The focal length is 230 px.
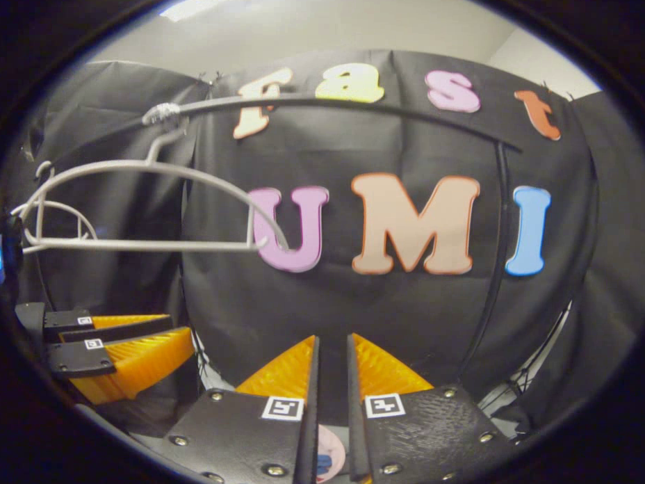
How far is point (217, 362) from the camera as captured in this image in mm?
759

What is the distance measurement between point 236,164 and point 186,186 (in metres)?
0.283

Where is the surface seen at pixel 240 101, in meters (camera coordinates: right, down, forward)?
(-0.094, -0.180, 0.191)

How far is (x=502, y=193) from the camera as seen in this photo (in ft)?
0.784

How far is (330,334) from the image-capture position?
0.647 m

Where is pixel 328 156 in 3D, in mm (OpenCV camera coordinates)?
(16, -291, 619)

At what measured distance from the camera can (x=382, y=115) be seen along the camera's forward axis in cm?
56.6

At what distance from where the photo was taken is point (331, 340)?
645mm

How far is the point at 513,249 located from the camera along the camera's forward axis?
450mm

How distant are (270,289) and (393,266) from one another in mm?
400

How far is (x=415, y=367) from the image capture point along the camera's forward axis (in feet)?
1.915

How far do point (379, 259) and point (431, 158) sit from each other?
35.7cm

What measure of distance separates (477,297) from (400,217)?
1.172ft

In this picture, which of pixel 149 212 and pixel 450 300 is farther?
pixel 149 212

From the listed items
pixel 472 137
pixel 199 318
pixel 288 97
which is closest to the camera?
pixel 288 97

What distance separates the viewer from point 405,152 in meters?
0.549

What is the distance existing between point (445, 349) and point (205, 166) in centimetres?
118.3

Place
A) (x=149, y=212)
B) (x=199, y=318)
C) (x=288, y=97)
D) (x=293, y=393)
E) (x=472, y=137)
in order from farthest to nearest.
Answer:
(x=199, y=318)
(x=149, y=212)
(x=472, y=137)
(x=288, y=97)
(x=293, y=393)

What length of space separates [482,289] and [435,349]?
260mm

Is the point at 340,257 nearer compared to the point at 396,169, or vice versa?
the point at 396,169

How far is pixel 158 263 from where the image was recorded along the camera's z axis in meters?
0.646

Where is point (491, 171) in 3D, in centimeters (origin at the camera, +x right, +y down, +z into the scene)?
(48.0, -23.4, 46.9)
